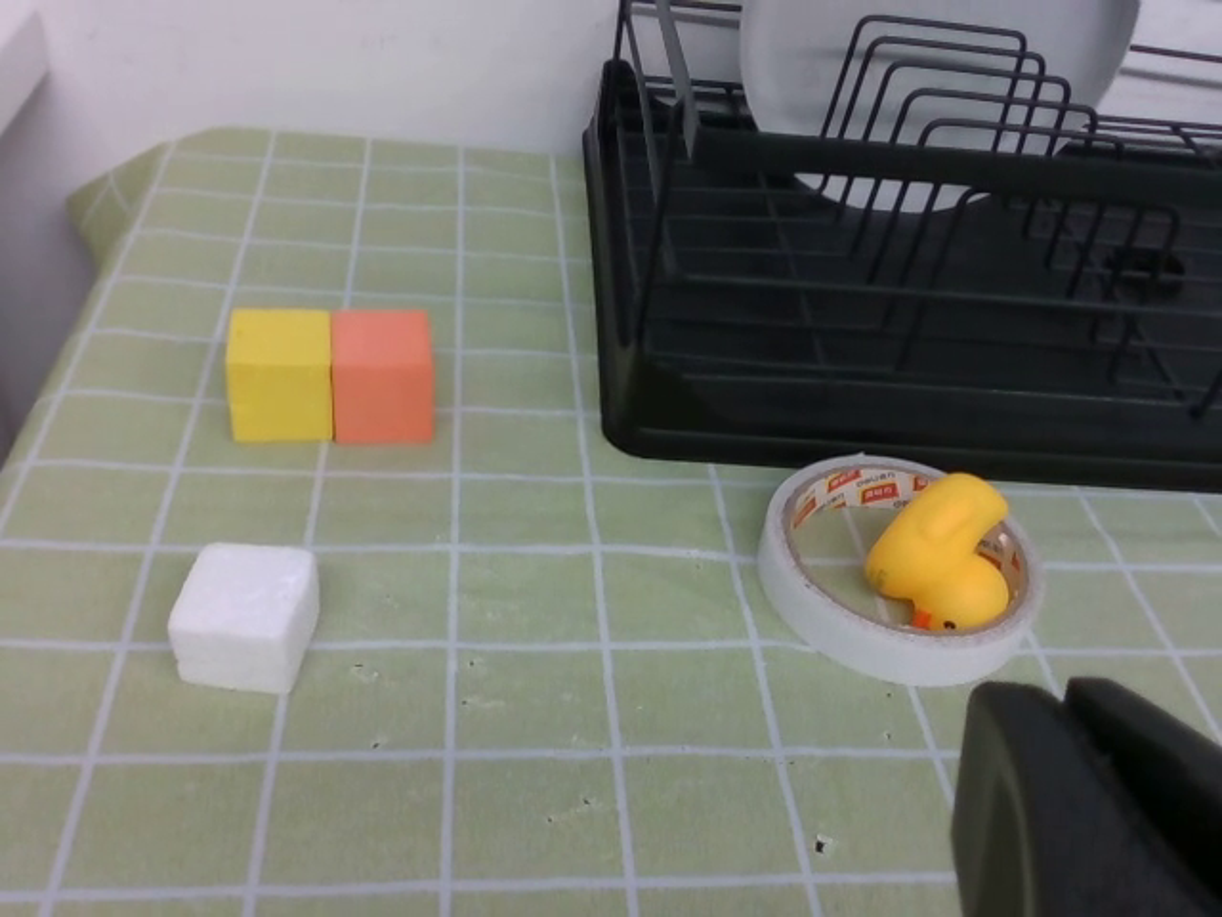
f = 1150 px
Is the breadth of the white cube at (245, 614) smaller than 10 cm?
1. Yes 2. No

1

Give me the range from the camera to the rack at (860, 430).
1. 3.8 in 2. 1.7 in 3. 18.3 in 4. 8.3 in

3

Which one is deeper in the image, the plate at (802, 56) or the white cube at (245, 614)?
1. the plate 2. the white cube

1

